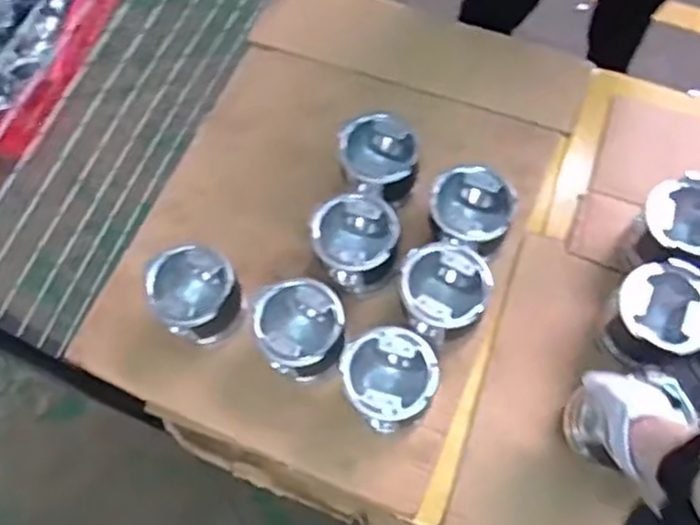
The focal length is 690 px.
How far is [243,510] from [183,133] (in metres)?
0.704

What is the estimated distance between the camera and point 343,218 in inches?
33.16

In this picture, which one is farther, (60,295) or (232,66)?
(232,66)

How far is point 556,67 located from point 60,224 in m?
0.693

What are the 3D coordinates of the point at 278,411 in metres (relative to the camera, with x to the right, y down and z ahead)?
(-0.084, 0.176, 0.815)

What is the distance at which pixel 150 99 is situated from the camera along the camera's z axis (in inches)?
33.58

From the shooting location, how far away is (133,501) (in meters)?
1.268

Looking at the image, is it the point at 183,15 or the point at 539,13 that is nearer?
the point at 183,15

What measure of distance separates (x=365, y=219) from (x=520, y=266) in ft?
0.668

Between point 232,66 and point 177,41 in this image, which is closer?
point 177,41

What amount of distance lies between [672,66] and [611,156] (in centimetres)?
101.7

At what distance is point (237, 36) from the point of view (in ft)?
3.312

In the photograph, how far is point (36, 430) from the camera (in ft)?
4.440

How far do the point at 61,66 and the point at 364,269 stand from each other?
0.377 meters

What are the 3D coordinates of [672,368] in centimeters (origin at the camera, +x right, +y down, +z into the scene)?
(37.0, 12.1, 78.5)

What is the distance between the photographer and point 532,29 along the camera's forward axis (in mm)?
1998

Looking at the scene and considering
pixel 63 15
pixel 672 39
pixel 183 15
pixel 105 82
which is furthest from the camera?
pixel 672 39

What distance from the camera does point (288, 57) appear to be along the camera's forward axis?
1008 mm

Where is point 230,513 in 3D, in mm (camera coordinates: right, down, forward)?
(-217, 458, 1261)

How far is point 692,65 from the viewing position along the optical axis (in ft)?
5.606

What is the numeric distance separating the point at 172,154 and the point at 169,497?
2.160ft

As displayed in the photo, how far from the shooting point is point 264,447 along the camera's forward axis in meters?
0.800

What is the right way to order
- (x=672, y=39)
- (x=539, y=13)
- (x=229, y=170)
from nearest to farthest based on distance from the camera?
(x=229, y=170)
(x=672, y=39)
(x=539, y=13)
